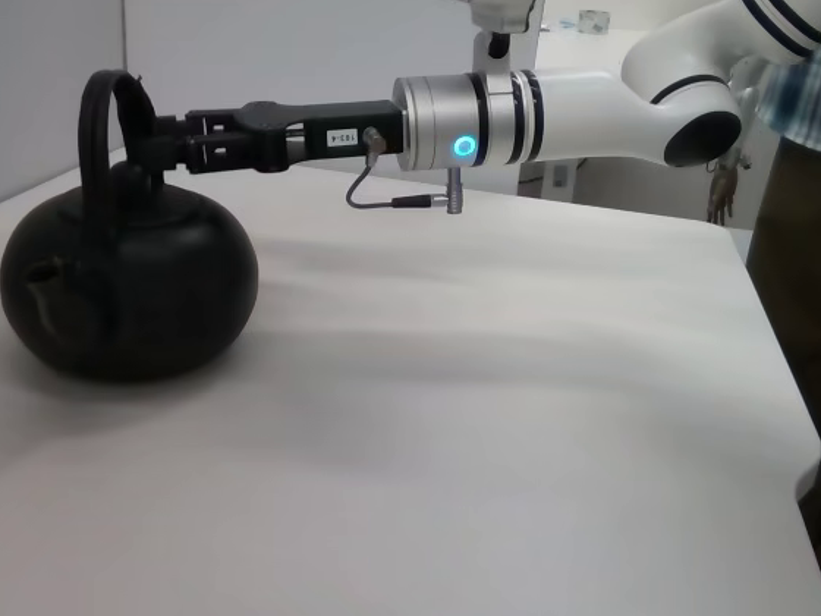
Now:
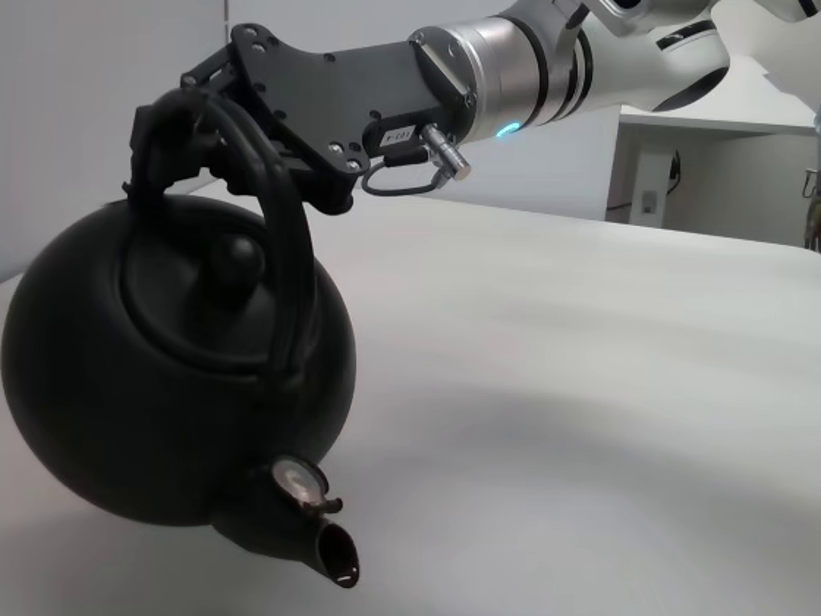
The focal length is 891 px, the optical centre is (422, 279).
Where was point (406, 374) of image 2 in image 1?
[319, 355]
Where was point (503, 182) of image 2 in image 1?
hidden
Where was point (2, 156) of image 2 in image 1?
out of view
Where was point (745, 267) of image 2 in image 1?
[655, 241]
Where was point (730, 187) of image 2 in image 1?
[638, 162]
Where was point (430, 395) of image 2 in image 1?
[344, 376]
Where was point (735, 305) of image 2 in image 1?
[646, 279]
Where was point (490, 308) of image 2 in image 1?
[405, 286]
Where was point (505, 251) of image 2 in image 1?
[419, 227]
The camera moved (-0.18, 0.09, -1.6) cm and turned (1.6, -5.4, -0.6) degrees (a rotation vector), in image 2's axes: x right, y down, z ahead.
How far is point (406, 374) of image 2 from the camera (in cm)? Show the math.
In image 1: (319, 355)
Lens distortion: small
With the camera's turn undone = (319, 355) rotated by (-1.6, 5.4, 0.6) degrees = (402, 379)
Disparity in y = 379 - 374 = 5 px, too small to triangulate
Depth by eye ≈ 55.1 cm
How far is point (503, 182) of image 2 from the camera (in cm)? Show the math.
In image 1: hidden, so can't triangulate
Depth by eye ≈ 91.1 cm
